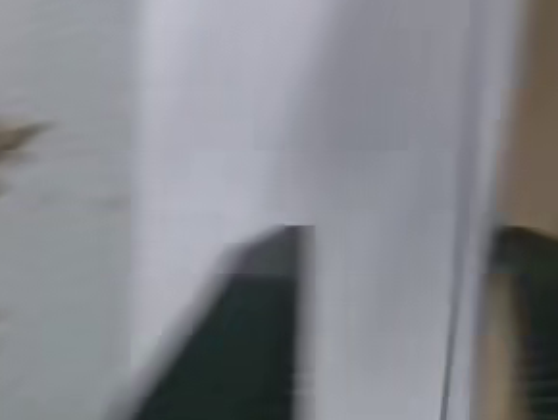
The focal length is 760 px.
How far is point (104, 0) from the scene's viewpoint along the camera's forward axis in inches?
5.26

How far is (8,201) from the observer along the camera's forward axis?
13.7 cm

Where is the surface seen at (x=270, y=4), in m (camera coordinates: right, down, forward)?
(-0.001, -0.035, 0.127)

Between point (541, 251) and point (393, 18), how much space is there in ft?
0.16

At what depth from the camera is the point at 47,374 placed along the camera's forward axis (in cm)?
13.5

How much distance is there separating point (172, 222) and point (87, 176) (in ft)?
0.06

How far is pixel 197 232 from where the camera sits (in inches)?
5.12

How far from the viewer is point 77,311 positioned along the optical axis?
135 mm

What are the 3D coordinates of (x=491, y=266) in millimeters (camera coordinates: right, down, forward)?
(29, 8, 103)

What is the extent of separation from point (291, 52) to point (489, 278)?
0.161ft

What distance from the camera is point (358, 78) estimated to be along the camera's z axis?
120mm

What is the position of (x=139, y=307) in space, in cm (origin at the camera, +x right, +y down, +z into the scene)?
(-2.4, 1.6, 13.2)

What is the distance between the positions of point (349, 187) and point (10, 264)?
63mm

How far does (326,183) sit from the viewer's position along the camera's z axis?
0.12 meters

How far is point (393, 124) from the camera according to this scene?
0.12 m

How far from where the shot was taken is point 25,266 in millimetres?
138

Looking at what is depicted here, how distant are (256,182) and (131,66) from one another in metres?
0.03
